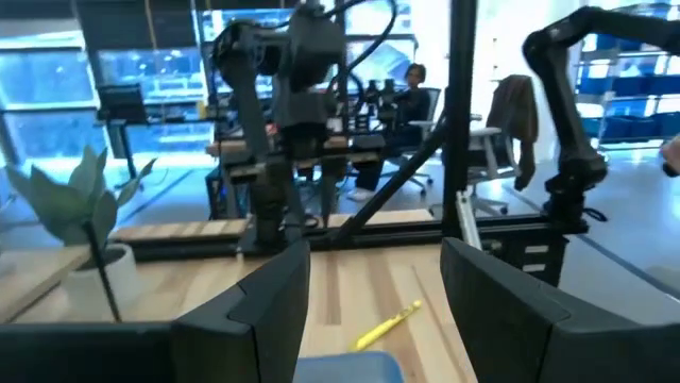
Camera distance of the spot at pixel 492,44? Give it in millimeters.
3913 mm
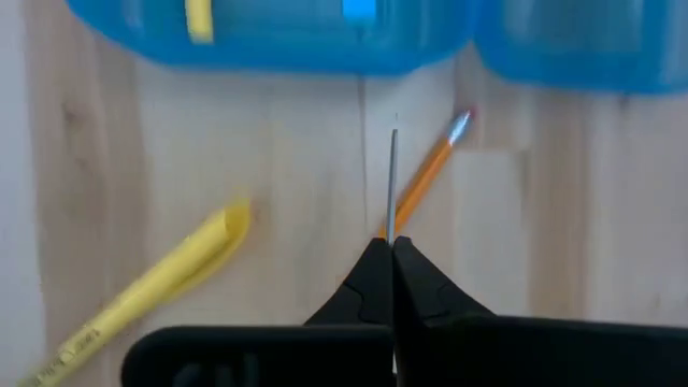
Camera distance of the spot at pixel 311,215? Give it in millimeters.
156 mm
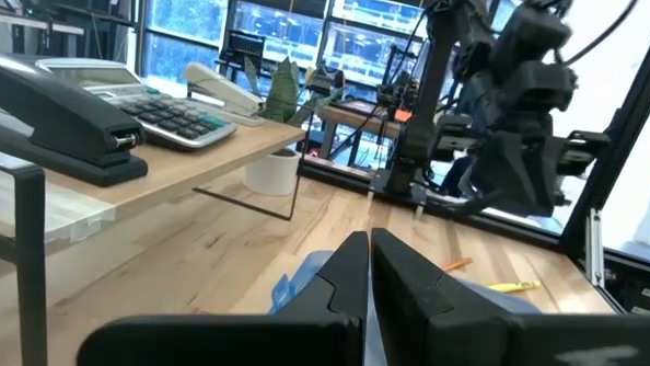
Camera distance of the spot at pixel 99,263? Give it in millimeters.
374 mm
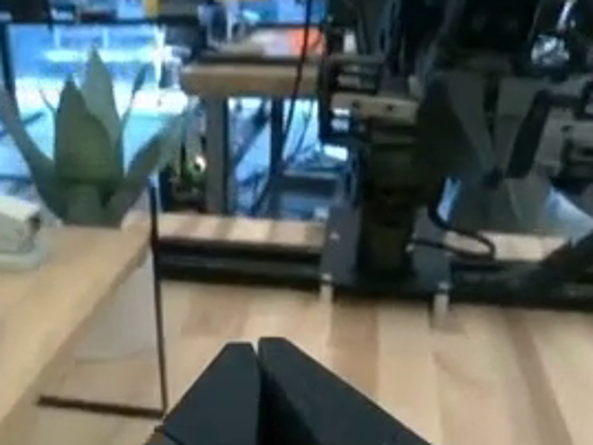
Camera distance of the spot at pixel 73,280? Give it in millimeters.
398 mm
